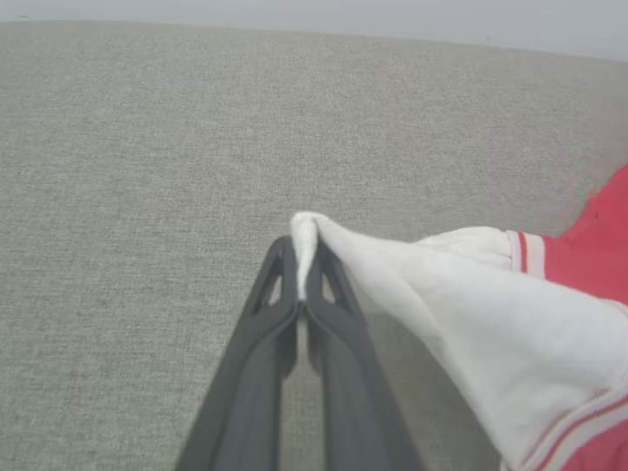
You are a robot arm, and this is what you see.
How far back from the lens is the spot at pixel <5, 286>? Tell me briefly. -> 19 centimeters from the camera.
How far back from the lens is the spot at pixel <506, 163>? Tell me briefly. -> 27 centimeters from the camera.
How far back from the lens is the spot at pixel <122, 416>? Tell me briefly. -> 16 centimeters from the camera.
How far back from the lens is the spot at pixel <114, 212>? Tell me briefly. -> 22 centimeters from the camera.
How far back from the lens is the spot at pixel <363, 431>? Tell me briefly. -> 6 centimeters from the camera.
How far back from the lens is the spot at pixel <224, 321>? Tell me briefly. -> 19 centimeters from the camera.
